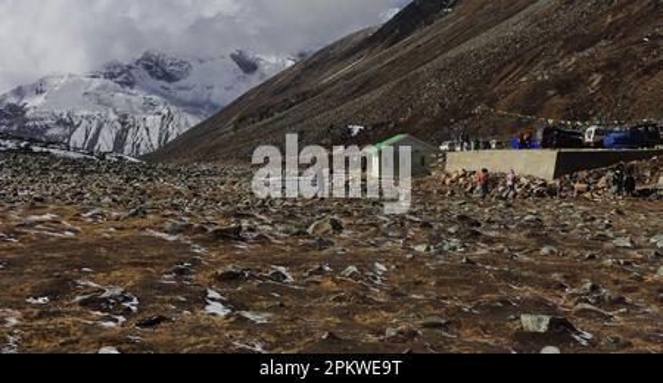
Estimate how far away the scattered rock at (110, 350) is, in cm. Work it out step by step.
Edges: (96, 352), (120, 352)
Real size ~ 29.6 cm
Apparent size = 120 - 96 = 24 px
Focal length ~ 760 px
Depth = focal length * real size / apparent size = 760 * 29.6 / 24 = 937.3 cm
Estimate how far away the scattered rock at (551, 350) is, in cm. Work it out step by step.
Edges: (539, 350), (560, 350)
Real size ~ 27.5 cm
Apparent size = 560 - 539 = 21 px
Depth = focal length * real size / apparent size = 760 * 27.5 / 21 = 995.2 cm
